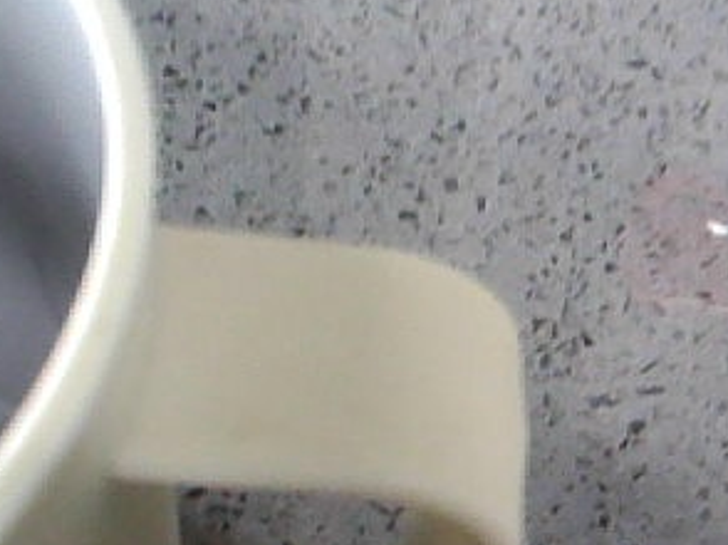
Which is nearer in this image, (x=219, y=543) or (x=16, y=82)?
(x=16, y=82)

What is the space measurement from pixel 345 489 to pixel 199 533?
0.289ft

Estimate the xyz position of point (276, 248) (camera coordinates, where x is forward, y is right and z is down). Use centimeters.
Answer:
(9.0, -0.6, -0.2)

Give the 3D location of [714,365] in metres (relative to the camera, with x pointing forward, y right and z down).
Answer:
(0.185, 0.054, 0.014)

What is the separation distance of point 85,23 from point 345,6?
131 mm

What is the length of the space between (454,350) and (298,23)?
12.9 centimetres

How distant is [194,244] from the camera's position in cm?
8.9

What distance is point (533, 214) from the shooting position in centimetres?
19.6

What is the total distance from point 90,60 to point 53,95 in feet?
0.06

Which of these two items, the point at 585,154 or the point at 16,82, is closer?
the point at 16,82

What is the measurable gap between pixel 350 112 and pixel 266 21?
0.072ft

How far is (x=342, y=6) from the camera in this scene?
0.21m

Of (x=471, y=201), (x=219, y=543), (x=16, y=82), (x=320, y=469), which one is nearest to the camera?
(x=320, y=469)

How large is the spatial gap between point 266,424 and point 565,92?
137 mm

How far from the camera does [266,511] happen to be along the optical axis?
16.9cm

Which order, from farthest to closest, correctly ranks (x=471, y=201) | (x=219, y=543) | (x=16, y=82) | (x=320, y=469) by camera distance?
(x=471, y=201)
(x=219, y=543)
(x=16, y=82)
(x=320, y=469)

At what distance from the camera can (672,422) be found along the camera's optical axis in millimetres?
180

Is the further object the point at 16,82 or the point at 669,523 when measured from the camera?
the point at 669,523

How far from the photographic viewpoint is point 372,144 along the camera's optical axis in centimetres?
20.0

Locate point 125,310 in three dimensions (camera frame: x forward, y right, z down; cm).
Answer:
(7.7, -1.5, 0.2)

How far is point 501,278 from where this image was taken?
19.0 cm

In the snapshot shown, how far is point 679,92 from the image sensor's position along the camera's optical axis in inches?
8.24

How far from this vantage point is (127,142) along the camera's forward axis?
81mm
